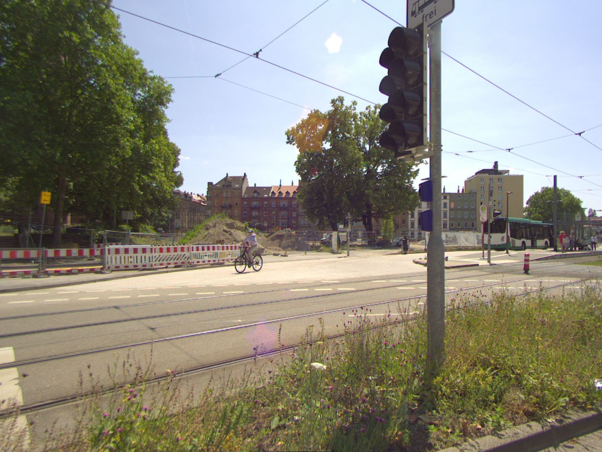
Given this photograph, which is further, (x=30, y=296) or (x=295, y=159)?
(x=295, y=159)

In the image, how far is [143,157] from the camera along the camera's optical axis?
28877 millimetres

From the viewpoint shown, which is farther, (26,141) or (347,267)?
(26,141)

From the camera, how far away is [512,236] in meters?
35.1

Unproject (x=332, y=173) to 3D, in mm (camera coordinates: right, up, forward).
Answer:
(4125, 6637, 49024)

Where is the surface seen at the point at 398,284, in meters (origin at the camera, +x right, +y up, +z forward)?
(2.90, -1.67, 11.05)

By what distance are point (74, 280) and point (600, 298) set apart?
549 inches

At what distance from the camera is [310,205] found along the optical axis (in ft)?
173

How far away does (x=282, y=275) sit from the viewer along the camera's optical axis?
1352 cm

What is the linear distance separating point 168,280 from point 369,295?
6.95 m

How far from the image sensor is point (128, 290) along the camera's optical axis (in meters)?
9.91

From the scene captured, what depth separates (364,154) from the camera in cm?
5454

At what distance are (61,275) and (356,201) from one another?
1720 inches

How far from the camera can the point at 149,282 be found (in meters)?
11.9

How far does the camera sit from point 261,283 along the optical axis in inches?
449

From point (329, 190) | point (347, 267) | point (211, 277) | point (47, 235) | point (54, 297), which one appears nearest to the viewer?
point (54, 297)

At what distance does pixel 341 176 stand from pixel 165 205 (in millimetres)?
22066

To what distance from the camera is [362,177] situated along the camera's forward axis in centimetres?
5384

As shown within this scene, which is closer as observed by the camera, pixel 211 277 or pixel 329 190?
pixel 211 277

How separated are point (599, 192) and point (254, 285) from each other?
54069 millimetres

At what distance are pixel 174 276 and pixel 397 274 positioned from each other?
27.1 feet

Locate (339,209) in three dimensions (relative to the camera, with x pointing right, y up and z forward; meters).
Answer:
(5.45, 2.20, 51.69)

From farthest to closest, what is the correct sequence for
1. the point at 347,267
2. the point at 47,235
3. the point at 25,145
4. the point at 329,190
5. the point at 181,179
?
the point at 329,190
the point at 181,179
the point at 47,235
the point at 25,145
the point at 347,267
